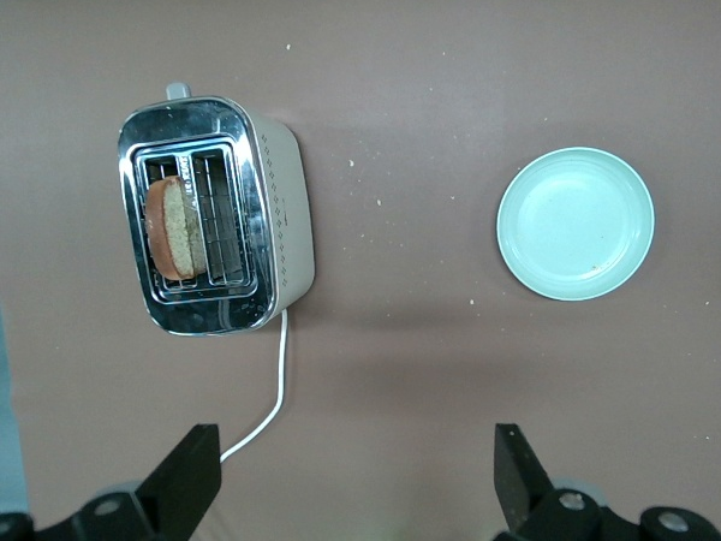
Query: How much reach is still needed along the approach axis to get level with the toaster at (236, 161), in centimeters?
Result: Still 31.6cm.
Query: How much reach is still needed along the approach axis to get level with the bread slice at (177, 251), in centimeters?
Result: Still 28.9cm.
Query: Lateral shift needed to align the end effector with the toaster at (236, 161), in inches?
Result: My estimate is 5.7in to the left.
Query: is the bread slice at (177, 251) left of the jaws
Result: yes
